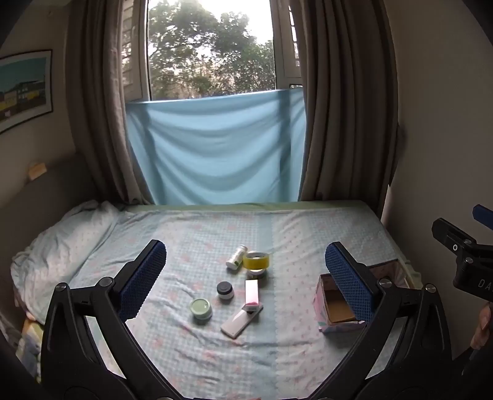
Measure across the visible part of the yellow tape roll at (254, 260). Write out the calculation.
Real size: about 9.1 cm
Edge pixels: (243, 260), (269, 260)
Size in the image = 269 - 243 = 26 px
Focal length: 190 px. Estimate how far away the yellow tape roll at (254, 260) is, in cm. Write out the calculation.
Distance from the camera = focal length * real size / size in the image = 190 * 9.1 / 26 = 66.5 cm
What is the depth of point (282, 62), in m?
0.935
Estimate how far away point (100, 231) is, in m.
0.818
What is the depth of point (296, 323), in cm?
46.9
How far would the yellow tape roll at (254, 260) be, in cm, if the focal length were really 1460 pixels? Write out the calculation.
Distance from the camera = focal length * real size / size in the image = 1460 * 9.1 / 26 = 511.0 cm
